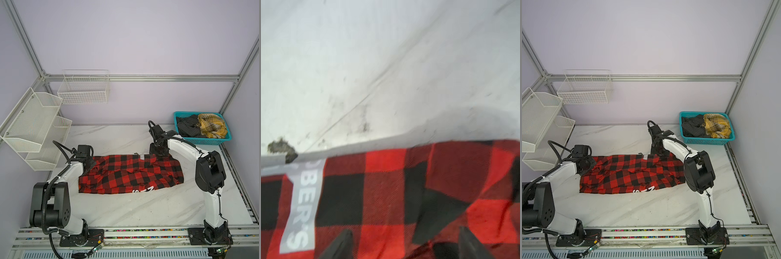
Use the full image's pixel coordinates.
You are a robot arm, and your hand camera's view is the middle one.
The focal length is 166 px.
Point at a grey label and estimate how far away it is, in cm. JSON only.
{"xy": [300, 204], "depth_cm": 14.2}
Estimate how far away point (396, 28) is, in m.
0.14
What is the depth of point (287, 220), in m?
0.14
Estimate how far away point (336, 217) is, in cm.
13.4
